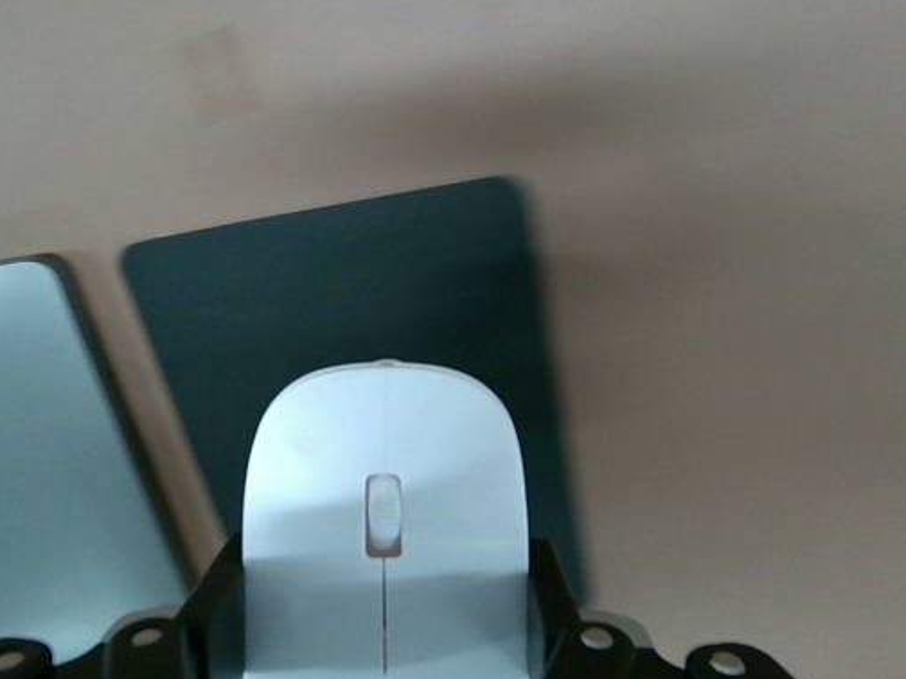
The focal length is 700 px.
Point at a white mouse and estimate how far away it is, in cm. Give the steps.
Position in the image: (385, 507)
Edge pixels: (243, 546), (527, 546)
Size in pixels = 527 − 243 = 284 px
Real size ≈ 5.9 cm
Distance from the camera = focal length × real size / size in pixels = 700 × 5.9 / 284 = 14.5 cm
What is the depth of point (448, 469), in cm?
14.5
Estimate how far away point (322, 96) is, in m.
0.238
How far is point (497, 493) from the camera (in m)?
0.146
